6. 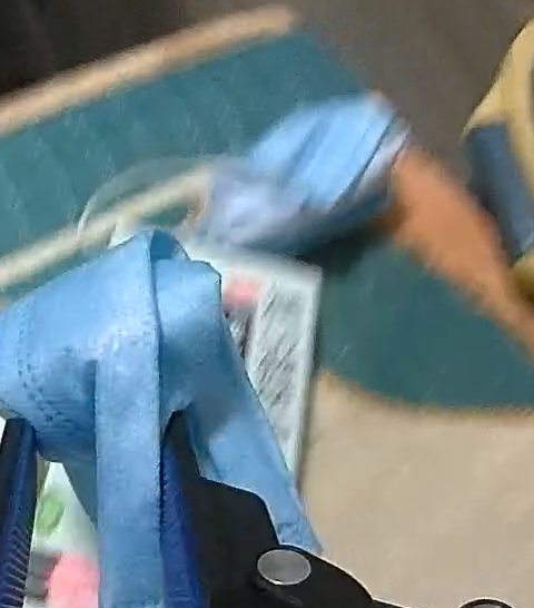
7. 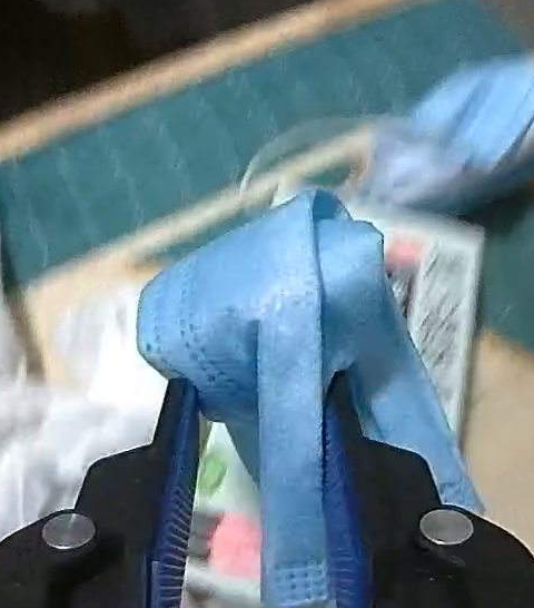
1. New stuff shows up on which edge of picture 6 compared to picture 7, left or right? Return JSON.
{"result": "right"}
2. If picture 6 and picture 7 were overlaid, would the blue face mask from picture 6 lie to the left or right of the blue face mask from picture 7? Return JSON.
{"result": "left"}
